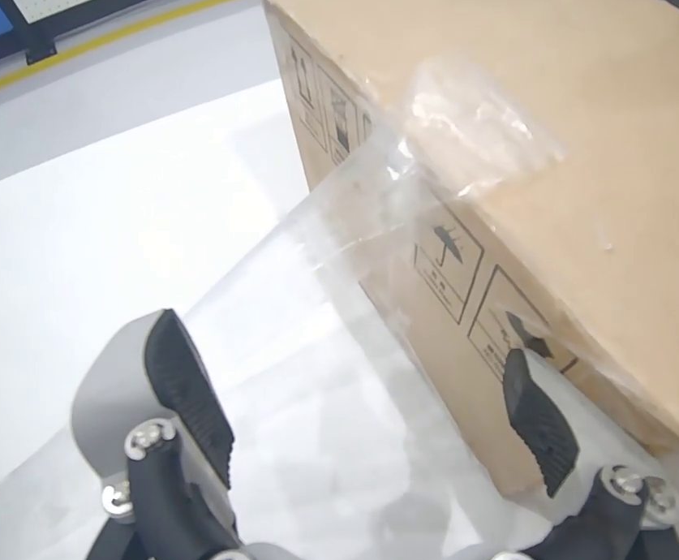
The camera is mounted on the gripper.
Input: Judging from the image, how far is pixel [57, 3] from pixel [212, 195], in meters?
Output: ~2.100 m
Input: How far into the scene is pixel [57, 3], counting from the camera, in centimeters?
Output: Pixel [57, 3] sits about 176.3 cm away.
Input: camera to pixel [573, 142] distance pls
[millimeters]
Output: It's 112 mm away.
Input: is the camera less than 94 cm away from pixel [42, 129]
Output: nope
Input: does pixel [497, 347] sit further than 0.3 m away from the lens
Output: nope
